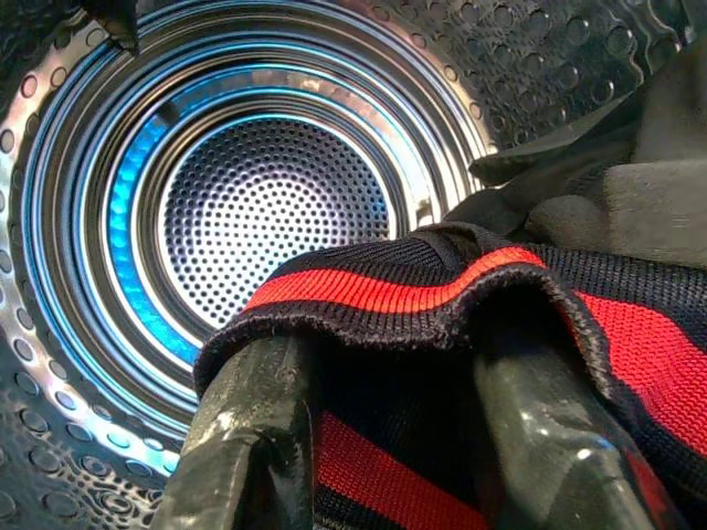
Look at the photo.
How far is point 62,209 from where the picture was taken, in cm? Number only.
48.1
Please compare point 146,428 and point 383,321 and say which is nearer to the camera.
point 383,321
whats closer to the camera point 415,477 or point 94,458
point 415,477
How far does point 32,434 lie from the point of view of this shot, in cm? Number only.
37.2
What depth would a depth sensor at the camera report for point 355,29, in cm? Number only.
54.1
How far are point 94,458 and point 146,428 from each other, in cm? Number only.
6.5
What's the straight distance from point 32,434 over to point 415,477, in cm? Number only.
41.7
